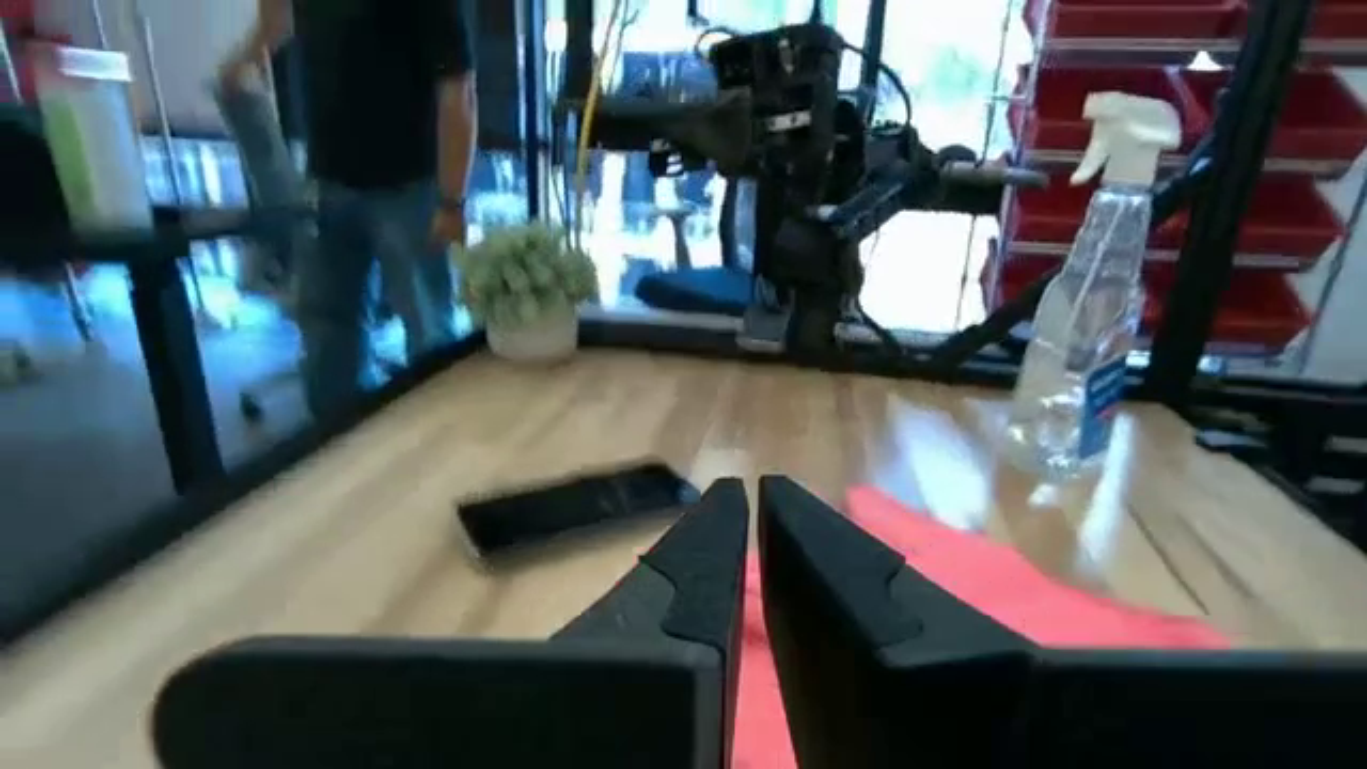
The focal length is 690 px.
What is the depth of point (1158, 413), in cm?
69.7
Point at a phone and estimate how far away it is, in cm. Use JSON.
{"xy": [528, 515], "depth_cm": 43.5}
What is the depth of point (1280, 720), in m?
0.03
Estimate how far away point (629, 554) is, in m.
0.41
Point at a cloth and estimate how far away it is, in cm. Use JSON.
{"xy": [975, 567], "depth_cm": 37.8}
